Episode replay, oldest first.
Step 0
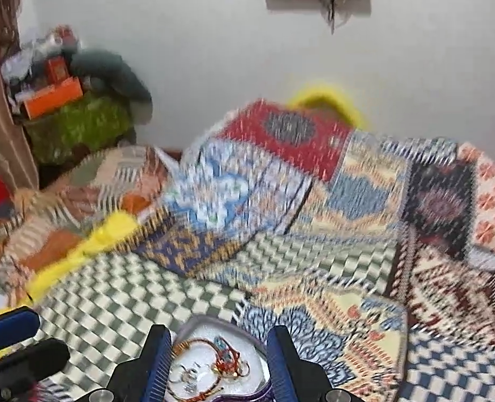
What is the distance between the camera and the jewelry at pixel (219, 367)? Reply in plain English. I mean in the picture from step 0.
The depth at the jewelry at pixel (219, 367) is 25.4 cm.

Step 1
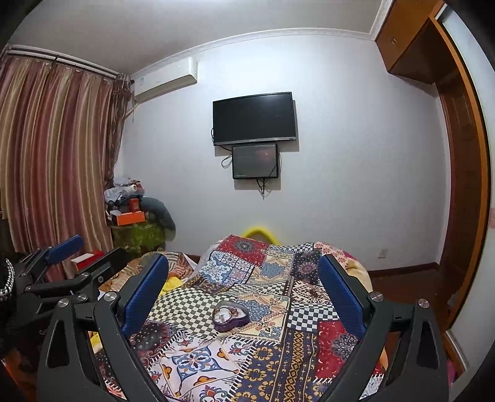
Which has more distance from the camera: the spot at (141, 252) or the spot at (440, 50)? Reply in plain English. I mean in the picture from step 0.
Measured from the camera, the farther of the spot at (440, 50) and the spot at (141, 252) is the spot at (440, 50).

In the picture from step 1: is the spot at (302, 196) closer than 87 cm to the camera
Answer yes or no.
No

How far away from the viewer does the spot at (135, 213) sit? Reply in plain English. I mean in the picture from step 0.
From the lens, the spot at (135, 213) is about 90.2 cm away.

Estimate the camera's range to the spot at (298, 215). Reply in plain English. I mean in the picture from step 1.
The spot at (298, 215) is at a depth of 161.0 cm.

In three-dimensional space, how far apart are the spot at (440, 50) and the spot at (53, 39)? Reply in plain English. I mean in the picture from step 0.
The distance of the spot at (440, 50) from the spot at (53, 39) is about 173.2 cm.

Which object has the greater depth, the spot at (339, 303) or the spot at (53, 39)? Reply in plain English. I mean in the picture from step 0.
Between the spot at (339, 303) and the spot at (53, 39), the greater distance from the camera belongs to the spot at (53, 39).

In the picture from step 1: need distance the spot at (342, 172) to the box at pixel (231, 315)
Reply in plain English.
Straight-line distance, the spot at (342, 172) to the box at pixel (231, 315): 144.2 cm.

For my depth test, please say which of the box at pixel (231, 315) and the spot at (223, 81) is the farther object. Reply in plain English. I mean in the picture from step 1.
Comparing the spot at (223, 81) and the box at pixel (231, 315), the more distant object is the spot at (223, 81).

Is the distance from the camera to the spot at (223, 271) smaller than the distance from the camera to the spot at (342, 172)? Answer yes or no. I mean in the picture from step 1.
Yes

